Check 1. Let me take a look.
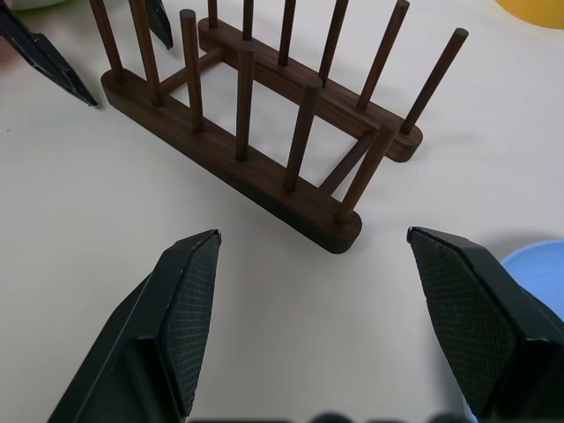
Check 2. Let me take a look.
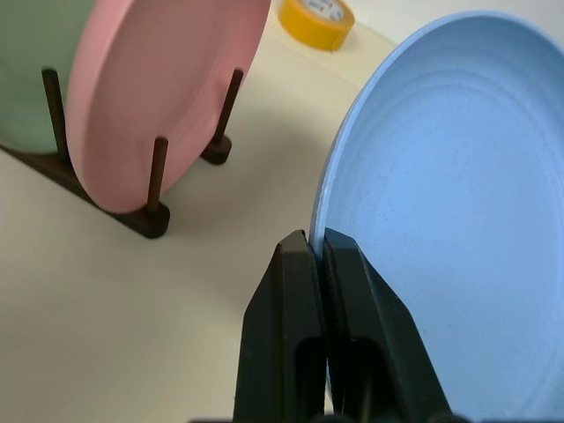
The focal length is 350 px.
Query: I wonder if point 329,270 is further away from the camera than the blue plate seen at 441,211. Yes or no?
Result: No
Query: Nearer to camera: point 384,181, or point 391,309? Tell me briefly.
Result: Point 391,309.
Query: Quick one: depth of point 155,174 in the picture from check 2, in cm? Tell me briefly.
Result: I'd say 22.0 cm.
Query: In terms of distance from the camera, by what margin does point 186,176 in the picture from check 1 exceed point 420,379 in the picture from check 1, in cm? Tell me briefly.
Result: Estimated 5.0 cm.
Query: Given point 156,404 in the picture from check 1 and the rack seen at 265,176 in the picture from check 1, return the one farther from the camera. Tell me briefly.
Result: It's the rack seen at 265,176 in the picture from check 1.
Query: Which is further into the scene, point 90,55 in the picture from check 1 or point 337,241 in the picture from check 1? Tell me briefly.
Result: Point 90,55 in the picture from check 1 is farther.
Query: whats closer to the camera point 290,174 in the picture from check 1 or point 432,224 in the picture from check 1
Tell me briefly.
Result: That would be point 290,174 in the picture from check 1.
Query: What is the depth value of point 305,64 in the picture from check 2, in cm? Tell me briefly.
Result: Close to 47.6 cm.
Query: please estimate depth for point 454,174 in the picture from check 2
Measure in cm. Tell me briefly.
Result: 14.6 cm.
